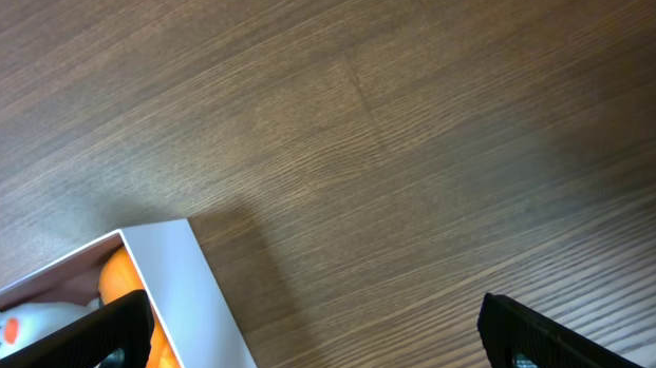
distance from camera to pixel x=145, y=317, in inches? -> 3.5 in
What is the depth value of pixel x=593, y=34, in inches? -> 11.5 in
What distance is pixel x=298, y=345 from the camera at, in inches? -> 11.9 in
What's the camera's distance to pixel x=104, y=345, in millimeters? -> 73 mm
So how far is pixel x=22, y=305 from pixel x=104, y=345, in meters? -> 0.307 m
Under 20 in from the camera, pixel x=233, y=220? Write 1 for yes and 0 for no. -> 1
